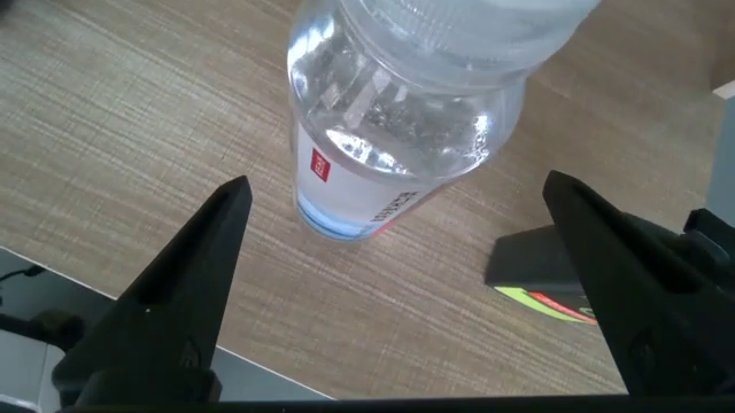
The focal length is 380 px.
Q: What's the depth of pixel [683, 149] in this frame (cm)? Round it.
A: 30 centimeters.
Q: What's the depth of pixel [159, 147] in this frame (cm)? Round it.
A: 22 centimeters.
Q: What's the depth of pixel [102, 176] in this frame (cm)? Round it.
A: 22 centimeters.
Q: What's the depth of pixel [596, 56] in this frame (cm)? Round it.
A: 30 centimeters.
